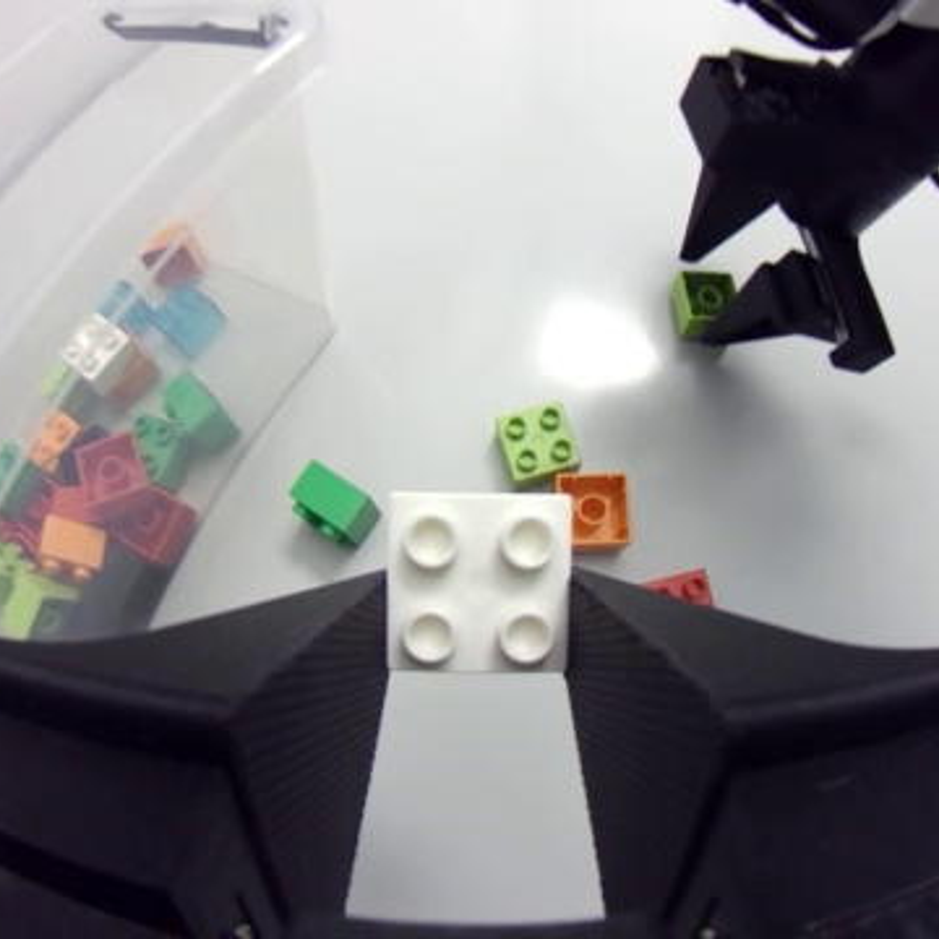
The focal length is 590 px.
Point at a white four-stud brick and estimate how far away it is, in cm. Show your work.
Pixel: (481, 567)
Endpoints: (476, 672), (480, 494)
Size in the image = sqrt((480 - 476)**2 + (672 - 494)**2) = 178 px
Physical size ~ 3.2 cm
Distance = focal length * physical size / size in the image = 590 * 3.2 / 178 = 10.6 cm
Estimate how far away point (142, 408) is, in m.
0.186
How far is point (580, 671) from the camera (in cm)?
8.8
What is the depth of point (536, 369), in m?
0.298
